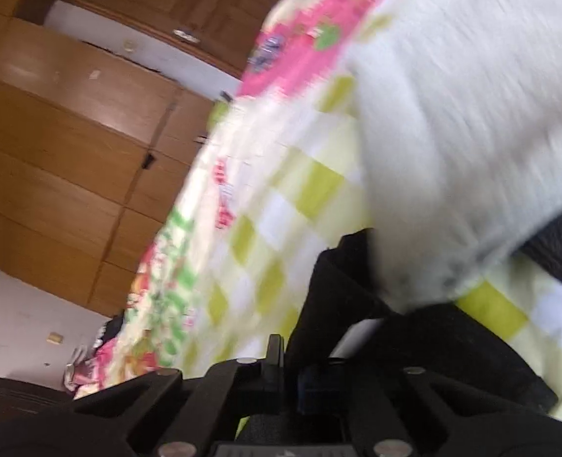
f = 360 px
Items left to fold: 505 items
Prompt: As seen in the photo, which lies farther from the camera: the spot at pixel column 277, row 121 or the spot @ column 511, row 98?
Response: spot at pixel column 277, row 121

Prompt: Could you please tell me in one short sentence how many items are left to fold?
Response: There are 505 items left to fold.

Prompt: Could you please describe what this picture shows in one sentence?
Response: A tilted, slightly blurry view shows a black gripper by a dark piece of fabric and a fuzzy pale cloth, on a colourful checked and floral cover, with wooden cabinets behind.

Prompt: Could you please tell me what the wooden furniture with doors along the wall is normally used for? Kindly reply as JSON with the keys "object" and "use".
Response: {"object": "wooden cabinet", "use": "storing clothes and other household items"}

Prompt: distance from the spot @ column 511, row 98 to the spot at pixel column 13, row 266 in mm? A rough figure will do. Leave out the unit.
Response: 2819

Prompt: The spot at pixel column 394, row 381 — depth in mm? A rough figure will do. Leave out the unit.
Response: 79

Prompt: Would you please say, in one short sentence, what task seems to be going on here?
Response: The gripper seems to be handling pieces of fabric, perhaps to pick up or fold them.

